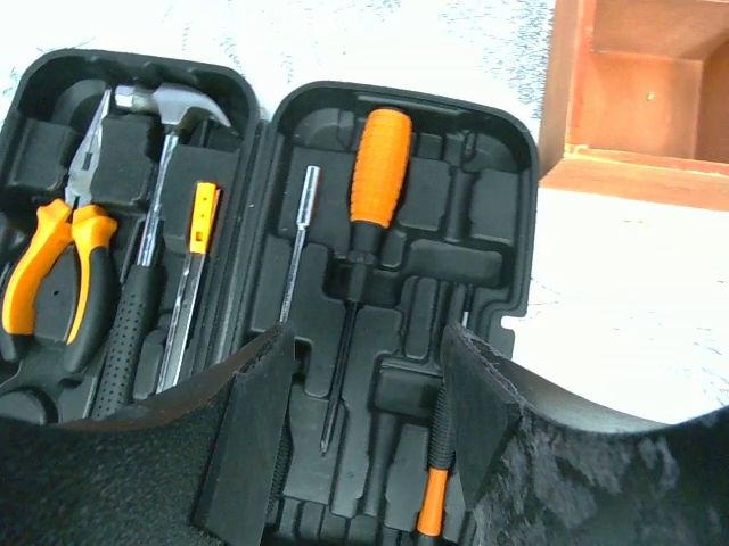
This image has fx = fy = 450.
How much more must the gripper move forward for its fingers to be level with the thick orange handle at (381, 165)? 11.3 centimeters.
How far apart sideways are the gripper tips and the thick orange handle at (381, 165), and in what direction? 0.7 centimeters to the right.
